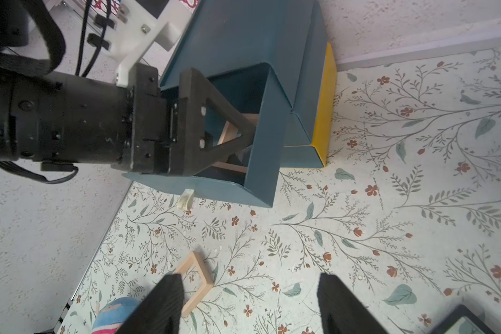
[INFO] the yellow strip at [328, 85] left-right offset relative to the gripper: Right by 13 centimetres
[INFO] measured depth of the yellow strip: 39 centimetres
